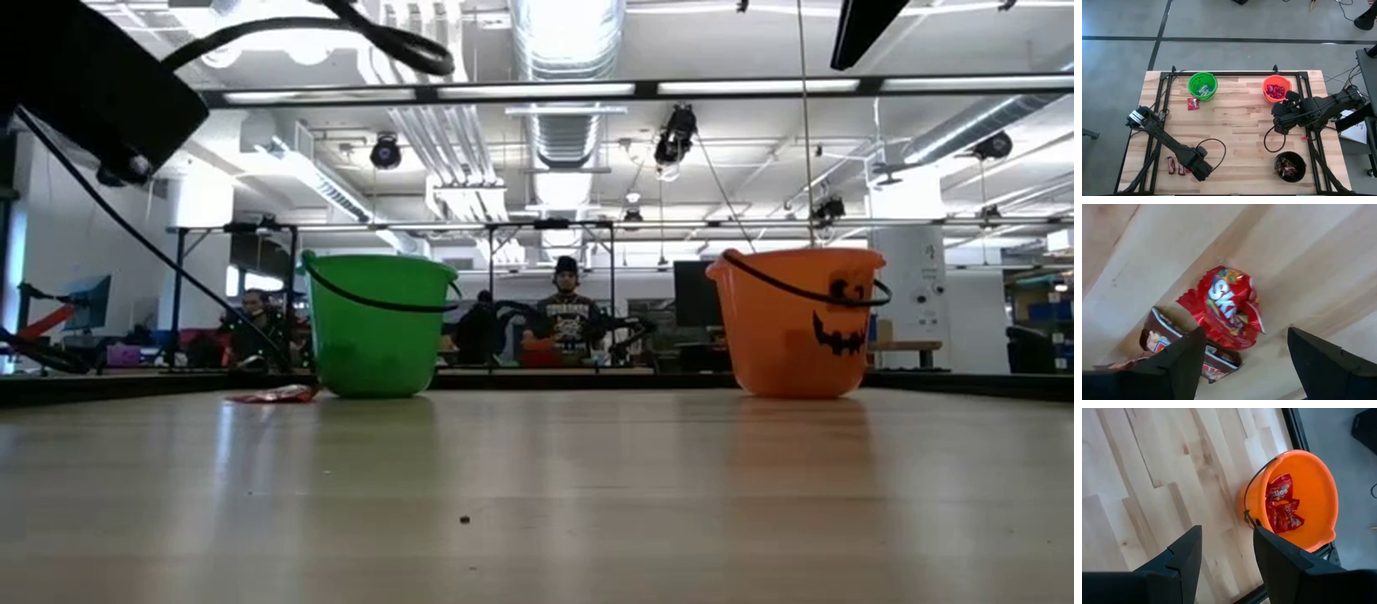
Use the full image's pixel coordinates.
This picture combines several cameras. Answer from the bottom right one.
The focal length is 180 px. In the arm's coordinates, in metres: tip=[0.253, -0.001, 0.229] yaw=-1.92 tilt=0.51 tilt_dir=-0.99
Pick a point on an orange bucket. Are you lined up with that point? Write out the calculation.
Orange bucket: pixel (1315, 490)
Spot straight below the gripper: (1180, 520)
Offset right in the image ≈ 0.241 m
Offset up in the image ≈ 0.058 m
Image right, in the arm's axes = (cos(yaw), sin(yaw)) = (cos(-1.92), sin(-1.92)) = (-0.342, -0.940)
Image up, in the arm's axes = (-sin(yaw), cos(yaw)) = (0.940, -0.342)
Move = offset right · image right + offset up · image up = 0.241 · (-0.342, -0.940) + 0.058 · (0.940, -0.342) = (-0.028, -0.246) m
Goal = tip + move = (0.253, -0.001) + (-0.028, -0.246) = (0.225, -0.247) m
Distance to move = √((-0.028)² + (-0.246)²) = 0.248 m
Lined up (within 0.02 m)? 0.248 ≥ 0.02, so no
